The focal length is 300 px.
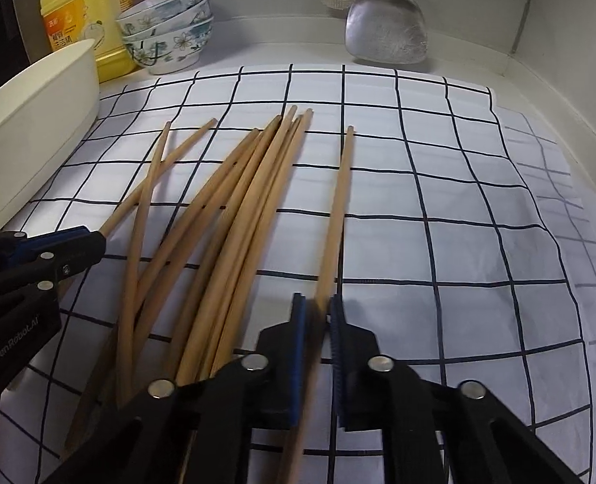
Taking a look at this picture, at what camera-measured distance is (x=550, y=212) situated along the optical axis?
16.0 cm

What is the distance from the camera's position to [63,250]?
11.1 centimetres

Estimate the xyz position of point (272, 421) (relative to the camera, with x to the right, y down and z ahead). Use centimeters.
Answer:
(-0.7, 4.6, 6.6)

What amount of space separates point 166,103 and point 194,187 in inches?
5.13

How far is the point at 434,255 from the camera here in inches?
5.63

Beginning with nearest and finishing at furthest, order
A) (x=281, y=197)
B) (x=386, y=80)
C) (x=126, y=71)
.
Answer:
(x=281, y=197)
(x=386, y=80)
(x=126, y=71)

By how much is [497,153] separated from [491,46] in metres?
0.274

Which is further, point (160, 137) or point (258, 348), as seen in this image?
point (160, 137)

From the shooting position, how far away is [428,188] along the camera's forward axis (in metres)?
0.170

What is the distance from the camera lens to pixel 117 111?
0.245 meters

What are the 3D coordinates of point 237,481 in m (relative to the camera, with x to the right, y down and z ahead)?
(-0.012, 0.046, 0.042)

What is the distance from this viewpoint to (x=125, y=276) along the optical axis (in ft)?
0.420

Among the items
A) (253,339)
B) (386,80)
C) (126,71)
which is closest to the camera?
(253,339)

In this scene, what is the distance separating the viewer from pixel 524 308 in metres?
0.120

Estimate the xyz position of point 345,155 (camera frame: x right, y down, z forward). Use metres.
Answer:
(0.031, -0.056, 0.187)

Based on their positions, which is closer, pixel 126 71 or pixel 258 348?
pixel 258 348

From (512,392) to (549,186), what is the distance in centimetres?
18.0

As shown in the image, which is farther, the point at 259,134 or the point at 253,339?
the point at 259,134

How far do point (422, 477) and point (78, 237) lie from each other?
17.0 centimetres

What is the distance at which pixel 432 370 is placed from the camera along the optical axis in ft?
0.362

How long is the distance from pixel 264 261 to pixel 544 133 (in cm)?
29.1

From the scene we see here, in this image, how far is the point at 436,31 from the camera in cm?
30.5

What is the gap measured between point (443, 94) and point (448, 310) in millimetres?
198
